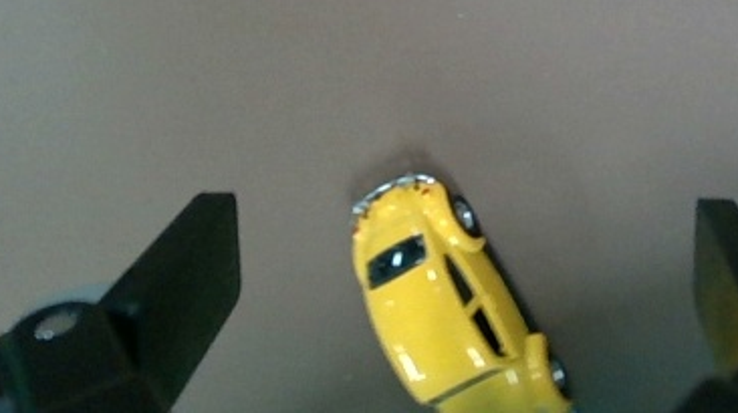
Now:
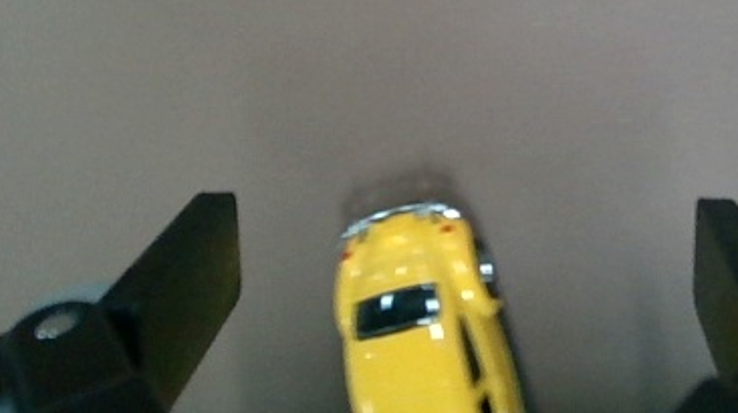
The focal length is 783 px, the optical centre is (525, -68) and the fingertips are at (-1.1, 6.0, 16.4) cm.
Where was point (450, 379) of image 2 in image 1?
[448, 304]
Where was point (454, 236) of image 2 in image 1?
[432, 196]
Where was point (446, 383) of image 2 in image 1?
[447, 308]
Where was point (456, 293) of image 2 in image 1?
[442, 238]
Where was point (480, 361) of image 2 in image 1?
[470, 285]
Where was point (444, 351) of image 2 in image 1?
[438, 284]
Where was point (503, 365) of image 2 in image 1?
[492, 286]
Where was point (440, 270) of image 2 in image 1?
[425, 224]
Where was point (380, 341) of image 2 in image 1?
[389, 286]
